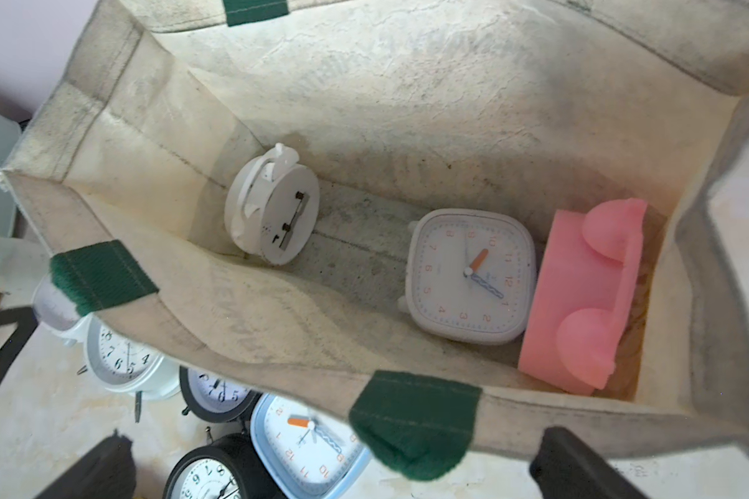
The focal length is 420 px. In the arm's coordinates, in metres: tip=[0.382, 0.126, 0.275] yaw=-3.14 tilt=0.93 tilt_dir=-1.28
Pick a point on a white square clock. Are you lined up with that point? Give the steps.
White square clock: at (468, 277)
Going straight down, the gripper lands at: (378, 448)
Offset right in the picture ≈ 0.022 m
Offset up in the picture ≈ 0.099 m
Picture right, in the arm's axes = (cos(yaw), sin(yaw)) = (cos(-3.14), sin(-3.14)) = (-1.000, -0.002)
Picture up, in the arm's axes = (-sin(yaw), cos(yaw)) = (0.002, -1.000)
Move = offset right × picture right + offset up × picture up = 0.022 × (-1.000, -0.002) + 0.099 × (0.002, -1.000) = (-0.022, -0.099) m
Goal = tip + move = (0.382, 0.126) + (-0.022, -0.099) = (0.360, 0.027) m
Distance to move = √((-0.022)² + (-0.099)²) = 0.101 m
Lined up (within 0.02 m)? 0.101 ≥ 0.02, so no
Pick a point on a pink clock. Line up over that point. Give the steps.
Pink clock: at (585, 299)
Going straight down, the gripper lands at: (378, 448)
Offset right in the picture ≈ 0.084 m
Offset up in the picture ≈ 0.063 m
Picture right, in the arm's axes = (cos(yaw), sin(yaw)) = (cos(-3.14), sin(-3.14)) = (-1.000, -0.002)
Picture up, in the arm's axes = (-sin(yaw), cos(yaw)) = (0.002, -1.000)
Move = offset right × picture right + offset up × picture up = 0.084 × (-1.000, -0.002) + 0.063 × (0.002, -1.000) = (-0.084, -0.063) m
Goal = tip + move = (0.382, 0.126) + (-0.084, -0.063) = (0.298, 0.063) m
Distance to move = √((-0.084)² + (-0.063)²) = 0.105 m
Lined up before moving (within 0.02 m)? 0.105 ≥ 0.02, so no
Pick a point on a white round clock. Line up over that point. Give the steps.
White round clock: at (271, 206)
Going straight down, the gripper lands at: (378, 448)
Offset right in the picture ≈ -0.129 m
Offset up in the picture ≈ 0.160 m
Picture right, in the arm's axes = (cos(yaw), sin(yaw)) = (cos(-3.14), sin(-3.14)) = (-1.000, -0.002)
Picture up, in the arm's axes = (-sin(yaw), cos(yaw)) = (0.002, -1.000)
Move = offset right × picture right + offset up × picture up = -0.129 × (-1.000, -0.002) + 0.160 × (0.002, -1.000) = (0.129, -0.160) m
Goal = tip + move = (0.382, 0.126) + (0.129, -0.160) = (0.511, -0.034) m
Distance to move = √(0.129² + (-0.160)²) = 0.206 m
Lined up before moving (within 0.02 m)? 0.206 ≥ 0.02, so no
